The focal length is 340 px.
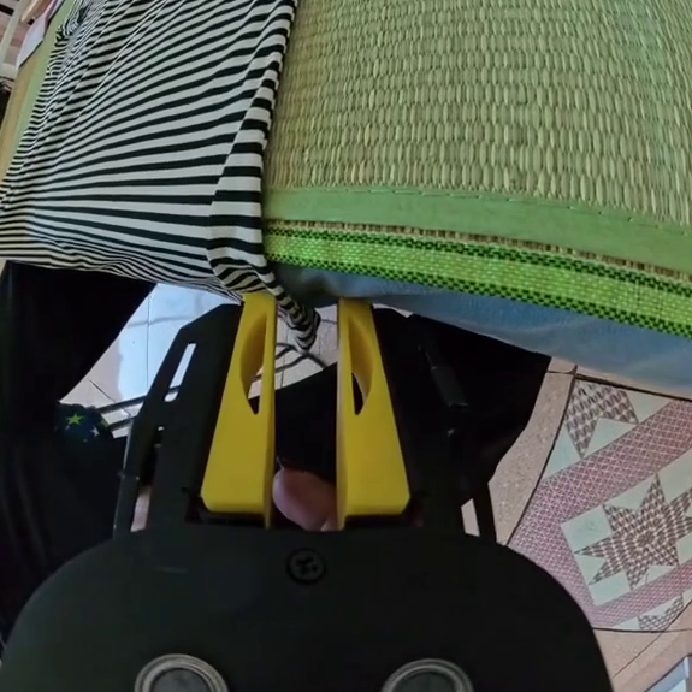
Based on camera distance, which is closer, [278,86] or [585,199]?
[585,199]

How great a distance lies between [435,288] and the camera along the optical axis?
111mm

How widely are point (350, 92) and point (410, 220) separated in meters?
0.060

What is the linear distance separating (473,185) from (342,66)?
0.076m

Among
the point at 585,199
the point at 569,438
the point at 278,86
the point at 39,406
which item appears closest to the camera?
the point at 585,199

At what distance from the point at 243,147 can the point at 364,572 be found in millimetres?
149

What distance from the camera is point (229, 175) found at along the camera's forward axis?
12.7 centimetres

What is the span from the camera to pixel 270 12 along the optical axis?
0.112 metres

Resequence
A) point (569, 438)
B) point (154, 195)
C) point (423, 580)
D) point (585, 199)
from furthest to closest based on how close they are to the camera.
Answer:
point (569, 438), point (154, 195), point (585, 199), point (423, 580)

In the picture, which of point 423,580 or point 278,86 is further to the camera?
point 278,86

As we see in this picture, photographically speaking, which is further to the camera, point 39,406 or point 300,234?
point 39,406

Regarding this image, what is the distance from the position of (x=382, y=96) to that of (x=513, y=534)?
82.4 cm

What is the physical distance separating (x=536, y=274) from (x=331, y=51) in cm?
12.1

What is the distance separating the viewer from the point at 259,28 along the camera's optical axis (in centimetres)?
11.8

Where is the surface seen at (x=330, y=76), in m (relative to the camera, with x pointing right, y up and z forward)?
(-0.004, 0.109, 0.109)

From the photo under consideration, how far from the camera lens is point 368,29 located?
10.0 centimetres

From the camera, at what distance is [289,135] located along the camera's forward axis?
0.395 feet

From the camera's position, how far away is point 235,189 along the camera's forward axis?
0.126m

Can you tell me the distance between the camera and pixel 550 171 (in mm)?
81

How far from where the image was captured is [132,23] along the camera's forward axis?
0.580 feet

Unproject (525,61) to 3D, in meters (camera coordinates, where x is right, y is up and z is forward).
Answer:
(0.063, 0.090, 0.078)

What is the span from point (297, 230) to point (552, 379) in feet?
1.967

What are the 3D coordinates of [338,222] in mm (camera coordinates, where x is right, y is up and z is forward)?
(-2, 44, 115)
